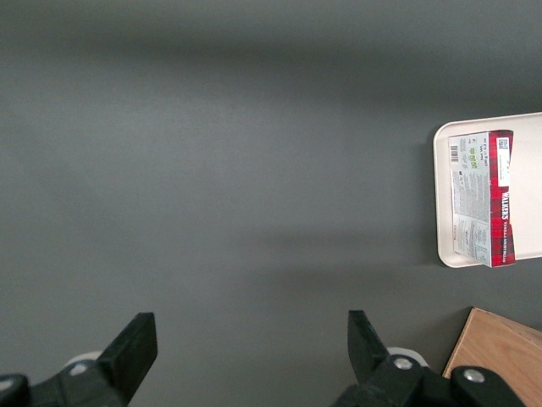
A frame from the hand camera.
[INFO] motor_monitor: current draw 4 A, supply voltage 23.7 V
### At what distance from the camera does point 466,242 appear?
23.3 inches

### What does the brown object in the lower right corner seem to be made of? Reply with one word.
Wood

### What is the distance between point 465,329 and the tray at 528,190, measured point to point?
11.2 inches

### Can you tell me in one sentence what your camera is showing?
A red and white Walkers box rests in a pale tray on a grey surface, with a brown object at the lower right and dark gripper parts along the bottom edge.

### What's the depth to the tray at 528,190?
23.7 inches

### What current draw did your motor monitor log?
The logged current draw was 4 A.

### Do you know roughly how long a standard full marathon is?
About 42.2 kilometres

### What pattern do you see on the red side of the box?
It has a tartan plaid pattern with dark lines.

